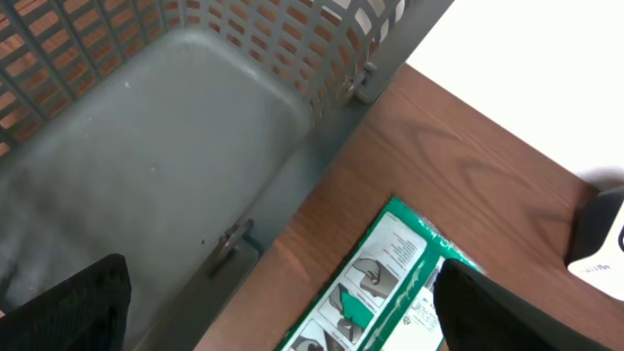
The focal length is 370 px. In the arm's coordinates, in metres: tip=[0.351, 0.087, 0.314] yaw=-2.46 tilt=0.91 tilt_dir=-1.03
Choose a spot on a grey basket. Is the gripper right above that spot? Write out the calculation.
Grey basket: at (261, 31)
Going straight down, the gripper lands at: (226, 311)
Offset right in the picture ~ 0.014 m
Offset up in the picture ~ 0.303 m
Picture right, in the arm's axes = (cos(yaw), sin(yaw)) = (cos(-2.46), sin(-2.46)) = (-0.777, -0.630)
Picture up, in the arm's axes = (-sin(yaw), cos(yaw)) = (0.630, -0.777)
Move = offset right * picture right + offset up * picture up = 0.014 * (-0.777, -0.630) + 0.303 * (0.630, -0.777) = (0.180, -0.244) m
Target = tip + move = (0.351, 0.087) + (0.180, -0.244) = (0.531, -0.157) m
Length of the move = sqrt(0.180**2 + (-0.244)**2) = 0.303 m
Lined up (within 0.02 m)? 0.303 >= 0.02, so no
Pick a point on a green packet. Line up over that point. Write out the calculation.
Green packet: at (370, 313)
Going straight down, the gripper lands at: (226, 311)
Offset right in the picture ~ 0.152 m
Offset up in the picture ~ -0.001 m
Picture right, in the arm's axes = (cos(yaw), sin(yaw)) = (cos(-2.46), sin(-2.46)) = (-0.777, -0.630)
Picture up, in the arm's axes = (-sin(yaw), cos(yaw)) = (0.630, -0.777)
Move = offset right * picture right + offset up * picture up = 0.152 * (-0.777, -0.630) + (-0.001) * (0.630, -0.777) = (-0.119, -0.095) m
Target = tip + move = (0.351, 0.087) + (-0.119, -0.095) = (0.232, -0.008) m
Length of the move = sqrt((-0.119)**2 + (-0.095)**2) = 0.152 m
Lined up before the move (within 0.02 m)? 0.152 >= 0.02, so no
